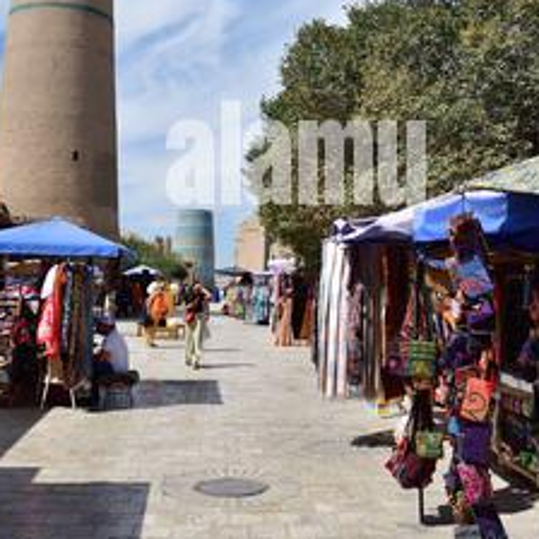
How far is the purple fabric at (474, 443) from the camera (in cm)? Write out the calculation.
Endpoints: (475, 423), (476, 466)
True size ≈ 25.0 cm
Apparent size = sqrt((476 - 475)^2 + (466 - 423)^2) = 43 px
Focal length ≈ 850 px
Distance = focal length * true size / apparent size = 850 * 25.0 / 43 = 494.2 cm
